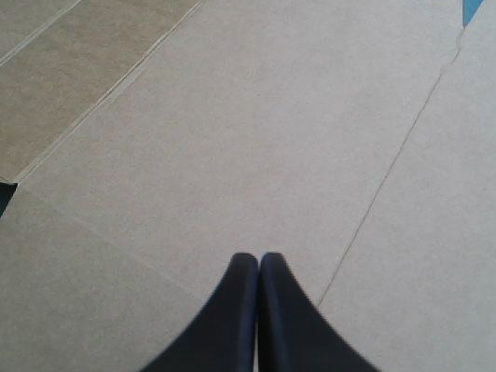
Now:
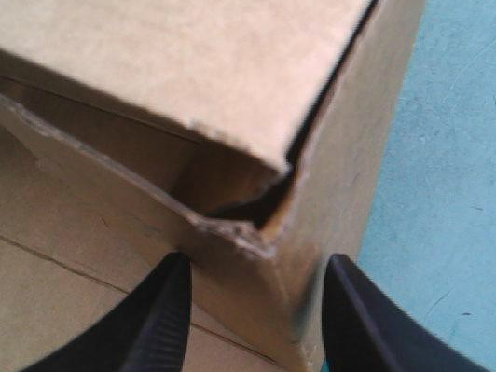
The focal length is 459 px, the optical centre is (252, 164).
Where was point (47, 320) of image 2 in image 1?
[59, 99]
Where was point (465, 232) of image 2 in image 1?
[387, 61]
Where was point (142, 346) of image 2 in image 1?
on the gripper
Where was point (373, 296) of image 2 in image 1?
on the gripper
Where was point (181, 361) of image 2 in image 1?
on the gripper
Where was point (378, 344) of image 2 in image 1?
on the gripper
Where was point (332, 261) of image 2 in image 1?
on the gripper
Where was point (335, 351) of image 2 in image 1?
on the gripper
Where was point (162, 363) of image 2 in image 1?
on the gripper
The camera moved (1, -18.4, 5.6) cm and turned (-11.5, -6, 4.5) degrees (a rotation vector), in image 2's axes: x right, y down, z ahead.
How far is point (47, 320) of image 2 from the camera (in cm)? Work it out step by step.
In image 1: (59, 99)
Lens distortion: small
Without the rotation = (59, 99) rotated by (11.5, 6, -4.5) degrees = (98, 19)
Parallax in y = 19 - 320 = -301 px
Pixels from centre = 19 - 164 = -145 px
Depth = (focal length · move down - pixels from centre · move ahead) / parallax = (459 · (-18.4) - (-145) · 5.6) / (-301) = (-8445.6 - (-812)) / (-301) = -7633.6 / (-301) = 25.4 cm
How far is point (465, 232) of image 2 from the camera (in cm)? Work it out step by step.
In image 1: (387, 61)
Lens distortion: small
Without the rotation = (387, 61) rotated by (11.5, 6, -4.5) degrees = (440, -62)
Parallax in y = -62 - 232 = -294 px
Pixels from centre = -62 - 164 = -226 px
Depth = (focal length · move down - pixels from centre · move ahead) / parallax = (459 · (-18.4) - (-226) · 5.6) / (-294) = (-8445.6 - (-1265.6)) / (-294) = -7180 / (-294) = 24.4 cm
